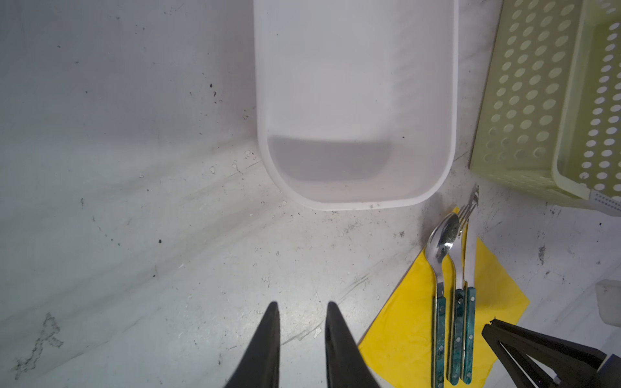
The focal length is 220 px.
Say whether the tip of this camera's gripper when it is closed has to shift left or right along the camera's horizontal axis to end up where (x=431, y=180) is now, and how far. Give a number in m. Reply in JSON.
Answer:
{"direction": "right", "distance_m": 0.109}

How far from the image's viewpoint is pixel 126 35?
17.1 cm

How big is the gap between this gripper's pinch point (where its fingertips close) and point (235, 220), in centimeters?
12.5

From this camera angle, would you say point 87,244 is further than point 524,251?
No

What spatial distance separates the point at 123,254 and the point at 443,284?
330 mm

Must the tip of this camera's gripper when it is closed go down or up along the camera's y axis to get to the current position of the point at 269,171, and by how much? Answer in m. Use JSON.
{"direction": "up", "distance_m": 0.063}

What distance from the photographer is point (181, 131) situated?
0.604 ft

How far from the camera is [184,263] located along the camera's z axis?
18.9cm

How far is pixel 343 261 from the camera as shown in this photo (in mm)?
233

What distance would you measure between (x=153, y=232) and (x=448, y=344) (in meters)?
0.355

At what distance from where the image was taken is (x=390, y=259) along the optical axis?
250mm

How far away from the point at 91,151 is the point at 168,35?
10.6 centimetres

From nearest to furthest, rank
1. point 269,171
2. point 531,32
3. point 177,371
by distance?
point 269,171 < point 177,371 < point 531,32

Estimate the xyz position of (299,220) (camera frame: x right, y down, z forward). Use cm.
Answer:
(-0.5, 2.7, 21.7)

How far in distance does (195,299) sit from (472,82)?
1.260 feet

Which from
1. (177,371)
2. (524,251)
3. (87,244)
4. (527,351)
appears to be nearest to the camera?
(87,244)

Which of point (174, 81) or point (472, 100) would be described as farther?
point (472, 100)

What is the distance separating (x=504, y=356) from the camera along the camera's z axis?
9.18 inches

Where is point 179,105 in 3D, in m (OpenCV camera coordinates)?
(-0.105, -0.067, 0.183)

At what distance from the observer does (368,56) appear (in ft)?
0.745

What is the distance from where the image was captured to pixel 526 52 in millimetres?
237

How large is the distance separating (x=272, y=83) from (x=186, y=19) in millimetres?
82

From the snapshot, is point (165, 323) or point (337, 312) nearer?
point (337, 312)

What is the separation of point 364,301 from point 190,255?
0.185m

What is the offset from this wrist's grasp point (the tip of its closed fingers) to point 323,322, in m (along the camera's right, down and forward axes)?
(0.020, 0.078, 0.135)

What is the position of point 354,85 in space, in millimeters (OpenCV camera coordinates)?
(51, -101, 224)

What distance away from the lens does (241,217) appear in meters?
0.201
